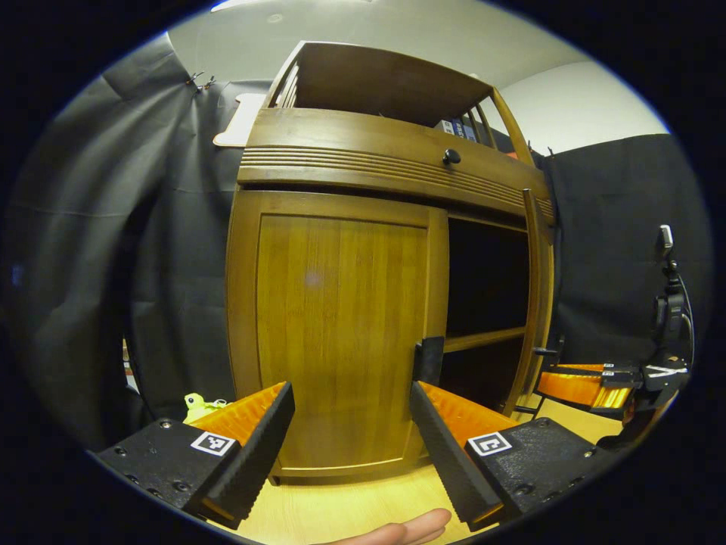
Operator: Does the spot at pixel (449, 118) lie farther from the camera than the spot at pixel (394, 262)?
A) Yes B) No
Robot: A)
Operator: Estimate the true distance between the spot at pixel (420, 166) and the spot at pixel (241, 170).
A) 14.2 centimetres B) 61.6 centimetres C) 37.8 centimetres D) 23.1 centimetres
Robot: D)
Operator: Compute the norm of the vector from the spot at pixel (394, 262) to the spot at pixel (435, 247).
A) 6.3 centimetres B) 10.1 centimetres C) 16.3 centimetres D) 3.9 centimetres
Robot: A)
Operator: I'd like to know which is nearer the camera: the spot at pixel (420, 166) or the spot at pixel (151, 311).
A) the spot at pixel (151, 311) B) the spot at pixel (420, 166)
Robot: B)
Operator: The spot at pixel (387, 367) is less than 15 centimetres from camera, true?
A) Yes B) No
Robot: B)
